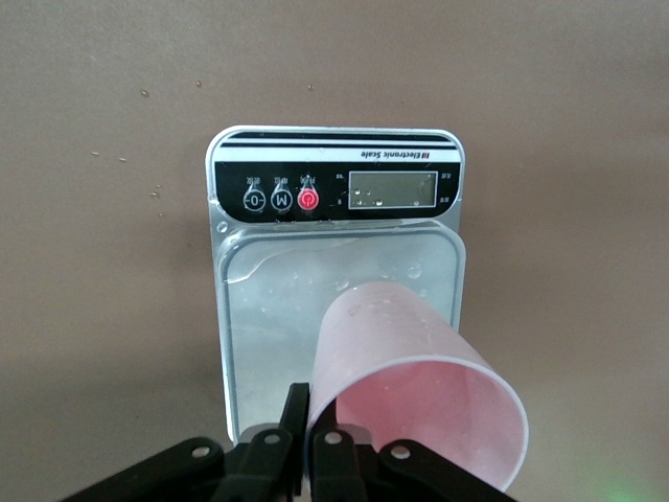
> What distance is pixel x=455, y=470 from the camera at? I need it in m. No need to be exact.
About 0.10 m from the camera.
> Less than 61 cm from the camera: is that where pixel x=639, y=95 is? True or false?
True
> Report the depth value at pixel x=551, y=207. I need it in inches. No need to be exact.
About 12 in.
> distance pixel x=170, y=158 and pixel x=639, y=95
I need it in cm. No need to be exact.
About 31 cm apart.
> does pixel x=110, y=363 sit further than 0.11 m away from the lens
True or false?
True
